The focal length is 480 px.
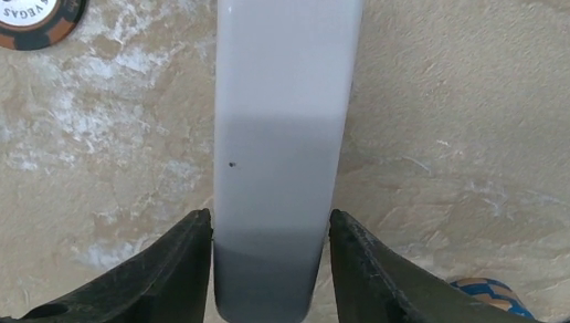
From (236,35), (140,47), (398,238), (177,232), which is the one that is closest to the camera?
(236,35)

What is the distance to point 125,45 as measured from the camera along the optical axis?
14.3 cm

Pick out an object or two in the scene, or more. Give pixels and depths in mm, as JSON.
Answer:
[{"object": "table", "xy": [548, 58], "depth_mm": 147}]

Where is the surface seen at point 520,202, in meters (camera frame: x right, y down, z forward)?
(0.080, 0.014, 0.163)

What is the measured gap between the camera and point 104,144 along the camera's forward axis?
15.3 centimetres

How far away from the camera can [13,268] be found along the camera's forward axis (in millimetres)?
168

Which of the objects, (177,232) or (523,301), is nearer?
(177,232)

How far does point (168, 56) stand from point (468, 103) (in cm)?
9.4

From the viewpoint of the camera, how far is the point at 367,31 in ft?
0.468

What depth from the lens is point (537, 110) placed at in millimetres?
152

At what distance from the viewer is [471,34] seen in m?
0.144

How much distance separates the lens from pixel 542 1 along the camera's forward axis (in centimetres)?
14.1

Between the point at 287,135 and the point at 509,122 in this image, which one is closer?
the point at 287,135

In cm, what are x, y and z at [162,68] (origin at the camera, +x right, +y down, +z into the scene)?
(-3.7, -2.8, 14.5)

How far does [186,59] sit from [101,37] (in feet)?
0.085

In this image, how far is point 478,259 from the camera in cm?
17.0

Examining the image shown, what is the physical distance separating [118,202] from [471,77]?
12.0 centimetres

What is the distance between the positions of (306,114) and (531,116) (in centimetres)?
9.3
